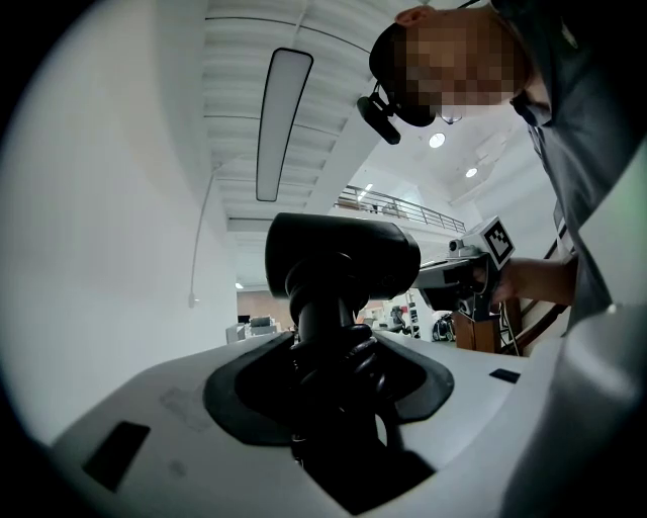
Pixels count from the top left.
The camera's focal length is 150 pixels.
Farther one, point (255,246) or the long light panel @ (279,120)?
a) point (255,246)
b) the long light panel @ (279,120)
a
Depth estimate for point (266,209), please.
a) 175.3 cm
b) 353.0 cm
a
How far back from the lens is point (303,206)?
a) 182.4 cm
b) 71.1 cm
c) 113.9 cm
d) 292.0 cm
a
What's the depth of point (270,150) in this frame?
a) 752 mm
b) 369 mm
a
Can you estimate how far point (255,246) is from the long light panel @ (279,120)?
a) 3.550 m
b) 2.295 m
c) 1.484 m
b
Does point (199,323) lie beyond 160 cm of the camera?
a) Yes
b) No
b
